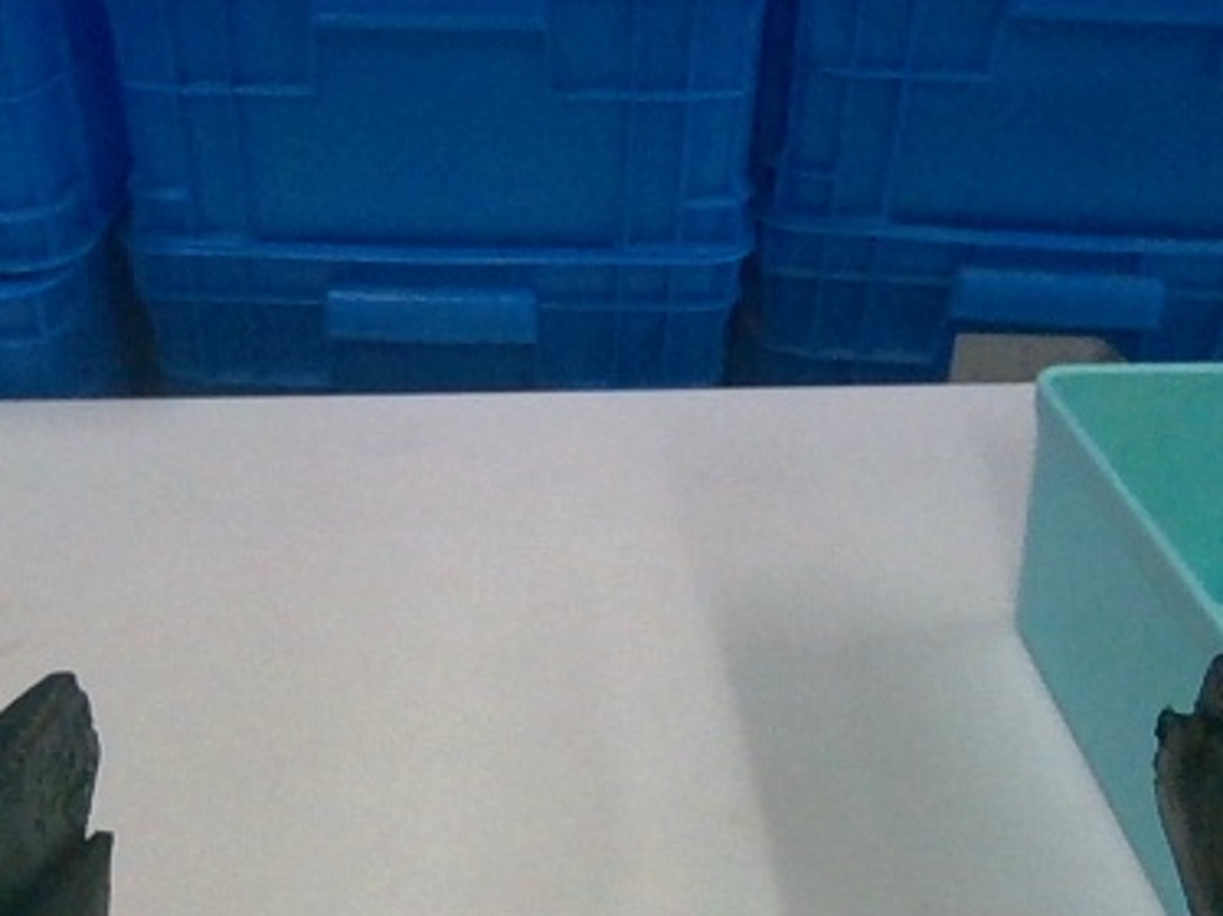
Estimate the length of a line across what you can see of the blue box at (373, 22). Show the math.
Physical span: about 29.0 cm
Opposite edges: (112, 22), (760, 22)
Span in the image = 760 - 112 = 648 px
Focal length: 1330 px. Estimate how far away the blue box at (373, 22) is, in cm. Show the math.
Depth = focal length * physical span / span in the image = 1330 * 29.0 / 648 = 59.5 cm
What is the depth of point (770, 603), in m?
0.495
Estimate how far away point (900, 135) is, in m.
0.655
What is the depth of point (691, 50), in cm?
59.8
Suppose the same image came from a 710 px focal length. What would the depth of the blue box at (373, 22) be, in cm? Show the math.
Depth = focal length * physical span / span in the image = 710 * 29.0 / 648 = 31.8 cm
